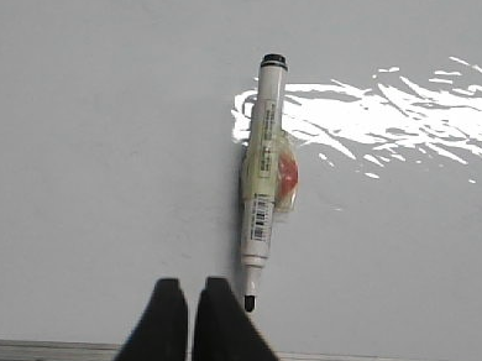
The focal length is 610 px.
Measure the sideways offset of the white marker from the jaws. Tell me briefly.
Something like 3.9cm right.
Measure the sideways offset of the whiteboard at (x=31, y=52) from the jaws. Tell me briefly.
Something like 9.4cm left.
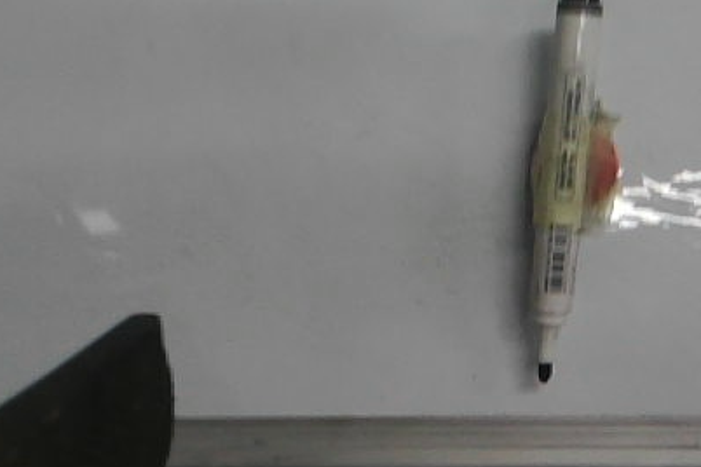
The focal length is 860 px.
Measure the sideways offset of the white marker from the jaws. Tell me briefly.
Something like 3.0cm right.
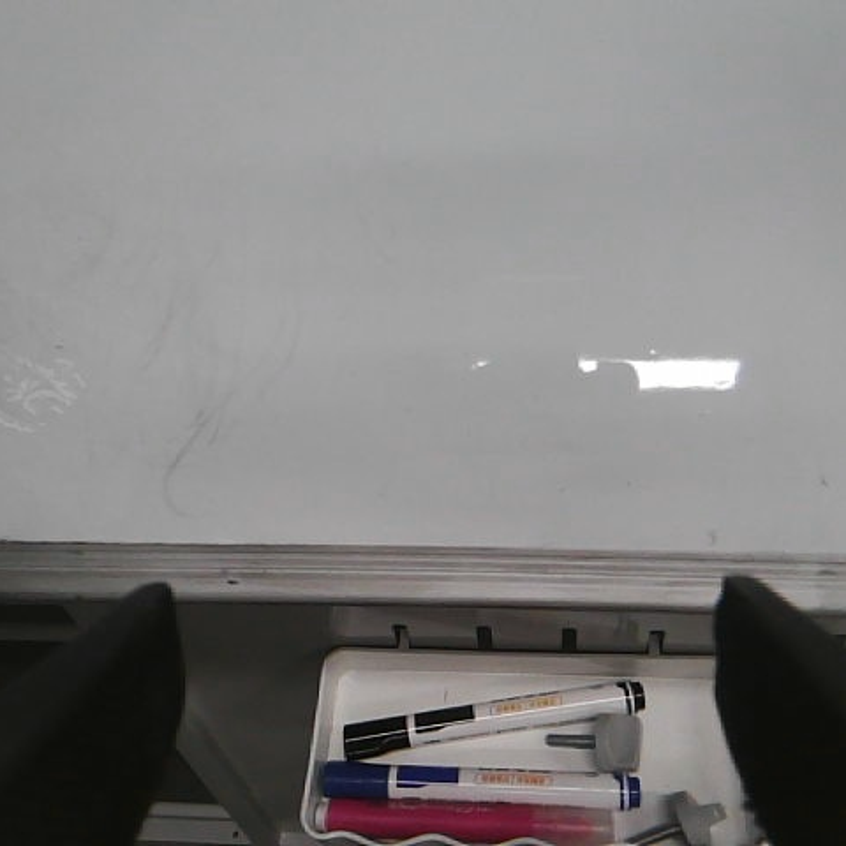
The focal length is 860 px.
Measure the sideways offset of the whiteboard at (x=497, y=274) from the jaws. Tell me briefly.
Something like 1.7cm right.
